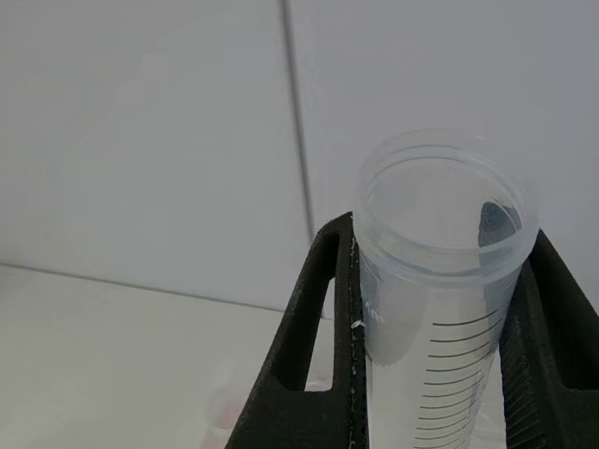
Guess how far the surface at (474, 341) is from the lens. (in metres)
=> 0.140 m from the camera.
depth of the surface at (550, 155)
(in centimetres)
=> Close to 31.4 cm.
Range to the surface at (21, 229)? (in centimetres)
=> Looks like 52.8 cm.
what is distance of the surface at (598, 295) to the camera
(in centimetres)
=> Looks like 38.0 cm.
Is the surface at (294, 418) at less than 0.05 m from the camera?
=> No.
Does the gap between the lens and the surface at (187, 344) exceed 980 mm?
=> No.
